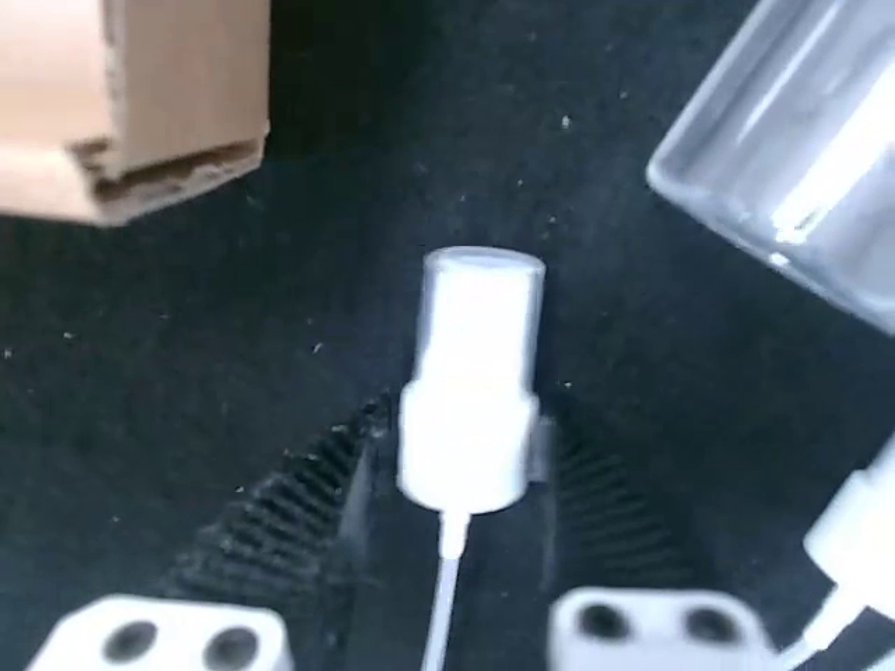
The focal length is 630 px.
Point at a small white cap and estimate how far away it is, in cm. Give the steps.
Location: (467, 404)
Endpoints: (457, 511), (486, 249)
Apparent size = √((486 − 457)² + (511 − 249)²) = 264 px
Real size ≈ 4.8 cm
Depth = focal length × real size / apparent size = 630 × 4.8 / 264 = 11.5 cm
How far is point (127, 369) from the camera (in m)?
0.12
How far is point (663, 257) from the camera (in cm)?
10.9
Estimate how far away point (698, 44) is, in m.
0.10
